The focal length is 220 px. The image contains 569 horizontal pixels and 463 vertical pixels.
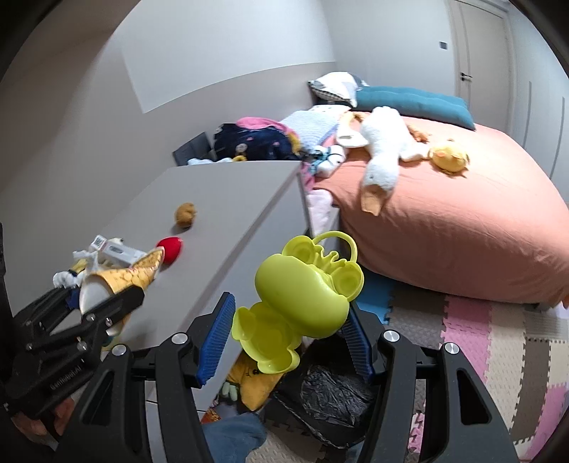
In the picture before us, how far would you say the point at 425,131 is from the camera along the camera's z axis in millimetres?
1073

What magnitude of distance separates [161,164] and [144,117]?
180mm

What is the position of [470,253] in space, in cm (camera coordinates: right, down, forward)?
(73.0, 5.2, 63.2)

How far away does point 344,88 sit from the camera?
1.464 m

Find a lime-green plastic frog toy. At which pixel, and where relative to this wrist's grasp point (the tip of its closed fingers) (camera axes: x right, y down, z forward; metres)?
(302, 295), offset (0.007, -0.011, -0.031)

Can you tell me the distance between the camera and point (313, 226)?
70.7 centimetres

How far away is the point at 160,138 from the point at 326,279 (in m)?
0.748

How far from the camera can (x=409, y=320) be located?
2.723ft

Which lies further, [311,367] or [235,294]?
[311,367]

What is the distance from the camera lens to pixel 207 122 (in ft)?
2.468

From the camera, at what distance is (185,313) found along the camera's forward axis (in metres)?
0.234

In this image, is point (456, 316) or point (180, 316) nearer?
point (180, 316)

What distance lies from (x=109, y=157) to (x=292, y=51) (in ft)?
4.850

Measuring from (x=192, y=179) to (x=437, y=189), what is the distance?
2.880 ft

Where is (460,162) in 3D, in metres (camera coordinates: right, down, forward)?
(0.808, -0.358, 0.720)

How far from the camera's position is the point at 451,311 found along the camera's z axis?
0.780m

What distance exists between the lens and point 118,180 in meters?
0.499

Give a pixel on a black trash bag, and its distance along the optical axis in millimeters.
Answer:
(330, 395), 678 millimeters

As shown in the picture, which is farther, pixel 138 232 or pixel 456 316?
pixel 456 316
